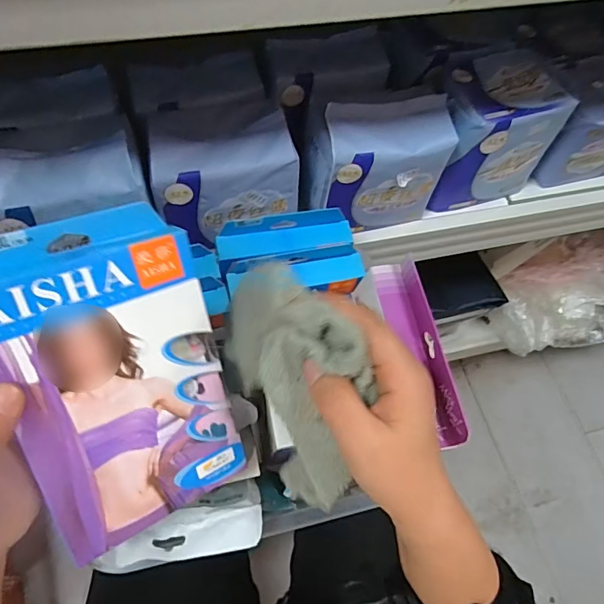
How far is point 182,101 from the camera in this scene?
16.23 inches

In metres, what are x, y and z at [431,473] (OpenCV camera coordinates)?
(0.072, 0.096, 0.259)

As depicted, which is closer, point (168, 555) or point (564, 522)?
point (168, 555)

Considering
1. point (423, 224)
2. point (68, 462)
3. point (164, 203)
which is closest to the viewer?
point (68, 462)

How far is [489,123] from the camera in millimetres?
411

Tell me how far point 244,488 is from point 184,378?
134mm

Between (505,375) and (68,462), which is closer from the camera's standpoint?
(68,462)

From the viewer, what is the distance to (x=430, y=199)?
0.497 metres

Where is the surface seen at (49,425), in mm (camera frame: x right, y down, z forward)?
(-141, 69, 261)

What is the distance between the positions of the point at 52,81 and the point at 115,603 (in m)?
0.524

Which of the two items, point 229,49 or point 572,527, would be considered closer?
point 229,49

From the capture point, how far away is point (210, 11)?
0.256 meters

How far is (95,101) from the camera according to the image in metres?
0.404

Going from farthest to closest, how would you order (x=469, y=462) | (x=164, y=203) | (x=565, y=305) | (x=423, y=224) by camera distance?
(x=469, y=462), (x=565, y=305), (x=423, y=224), (x=164, y=203)

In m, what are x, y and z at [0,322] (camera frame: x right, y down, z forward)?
(-0.155, 0.011, 0.239)

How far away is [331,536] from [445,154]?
40.1 centimetres

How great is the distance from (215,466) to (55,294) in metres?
0.159

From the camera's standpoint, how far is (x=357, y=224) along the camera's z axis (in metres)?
0.473

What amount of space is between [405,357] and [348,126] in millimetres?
229

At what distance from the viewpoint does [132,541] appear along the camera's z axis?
0.338m

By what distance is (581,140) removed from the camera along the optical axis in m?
0.478

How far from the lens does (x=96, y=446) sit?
0.913ft

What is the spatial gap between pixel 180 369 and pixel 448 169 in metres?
0.320
